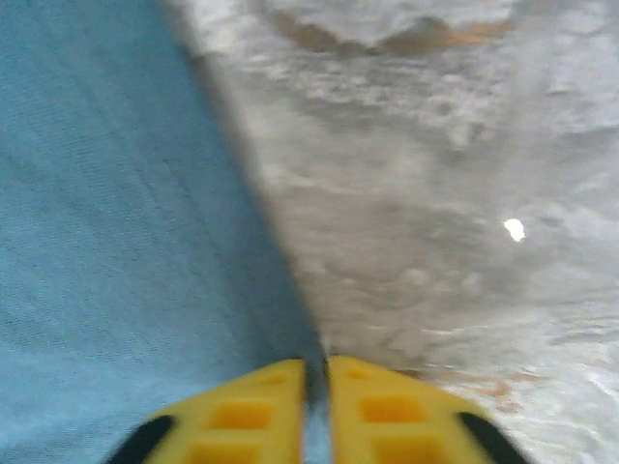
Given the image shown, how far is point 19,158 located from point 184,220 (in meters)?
0.034

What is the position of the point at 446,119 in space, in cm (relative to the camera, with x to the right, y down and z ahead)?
(2.3, -1.9, 6.3)

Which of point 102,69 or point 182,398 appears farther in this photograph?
point 182,398

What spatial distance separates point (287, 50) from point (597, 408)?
0.105 metres

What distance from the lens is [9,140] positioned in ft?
0.234

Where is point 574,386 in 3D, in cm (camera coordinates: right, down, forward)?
(6.1, 3.6, 8.7)

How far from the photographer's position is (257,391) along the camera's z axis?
7.3 centimetres

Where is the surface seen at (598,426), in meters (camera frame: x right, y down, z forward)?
(0.071, 0.048, 0.092)

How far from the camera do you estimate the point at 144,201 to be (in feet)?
0.245

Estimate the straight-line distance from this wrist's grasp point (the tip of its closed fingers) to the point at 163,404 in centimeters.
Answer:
4.2

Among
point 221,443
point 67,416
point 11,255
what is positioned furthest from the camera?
point 67,416

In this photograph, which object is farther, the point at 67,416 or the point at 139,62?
the point at 67,416

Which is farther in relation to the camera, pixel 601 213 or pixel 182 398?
pixel 182 398

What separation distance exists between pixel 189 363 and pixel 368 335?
0.146 feet

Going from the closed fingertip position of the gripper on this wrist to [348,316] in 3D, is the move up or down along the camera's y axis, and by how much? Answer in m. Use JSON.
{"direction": "up", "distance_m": 0.017}

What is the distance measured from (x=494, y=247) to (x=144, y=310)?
7.7 centimetres

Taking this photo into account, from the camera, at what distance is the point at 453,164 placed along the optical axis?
2.62 inches

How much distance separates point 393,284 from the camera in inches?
3.11

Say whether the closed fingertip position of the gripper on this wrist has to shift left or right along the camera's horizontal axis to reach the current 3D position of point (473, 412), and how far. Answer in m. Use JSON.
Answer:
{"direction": "right", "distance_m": 0.027}

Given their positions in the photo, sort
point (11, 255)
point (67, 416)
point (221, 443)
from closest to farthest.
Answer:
point (221, 443)
point (11, 255)
point (67, 416)

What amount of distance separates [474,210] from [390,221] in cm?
1.6

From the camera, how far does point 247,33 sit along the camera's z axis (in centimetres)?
6.0

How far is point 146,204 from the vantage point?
0.245ft

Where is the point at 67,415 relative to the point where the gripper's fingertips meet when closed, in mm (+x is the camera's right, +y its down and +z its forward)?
(-70, 16, 12)

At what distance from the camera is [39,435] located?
0.363 feet

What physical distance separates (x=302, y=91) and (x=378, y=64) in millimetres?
13

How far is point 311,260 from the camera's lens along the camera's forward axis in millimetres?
78
